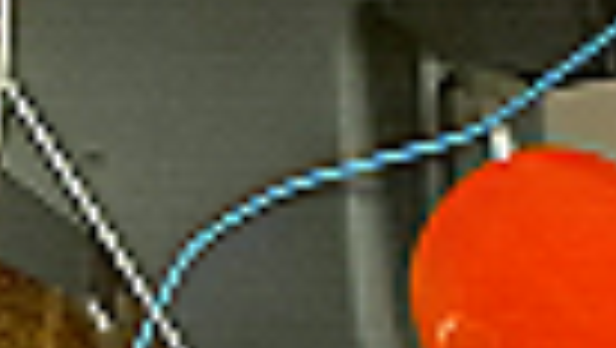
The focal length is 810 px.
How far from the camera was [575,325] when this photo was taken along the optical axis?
0.423 feet

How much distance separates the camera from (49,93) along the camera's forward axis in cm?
42.6

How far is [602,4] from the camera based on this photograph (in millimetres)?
573

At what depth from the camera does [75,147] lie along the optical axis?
0.43m

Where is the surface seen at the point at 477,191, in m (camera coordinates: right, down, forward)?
(0.038, 0.004, 0.180)

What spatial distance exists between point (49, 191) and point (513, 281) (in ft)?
1.06

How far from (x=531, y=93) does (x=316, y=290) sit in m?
0.15

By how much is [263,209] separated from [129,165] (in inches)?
2.95

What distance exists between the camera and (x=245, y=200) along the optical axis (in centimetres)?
44.2

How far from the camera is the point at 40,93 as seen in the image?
0.42 meters

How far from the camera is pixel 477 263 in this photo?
0.16 meters

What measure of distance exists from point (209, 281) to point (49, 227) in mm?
90

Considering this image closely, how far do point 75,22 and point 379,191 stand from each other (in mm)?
190

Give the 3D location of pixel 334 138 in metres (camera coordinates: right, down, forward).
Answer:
(0.015, -0.021, 0.462)

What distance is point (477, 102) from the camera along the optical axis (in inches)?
16.91

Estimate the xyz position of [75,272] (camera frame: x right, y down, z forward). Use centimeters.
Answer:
(-12.5, 5.2, 44.6)

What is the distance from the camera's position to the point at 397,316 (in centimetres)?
44.1

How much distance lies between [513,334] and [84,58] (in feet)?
1.13
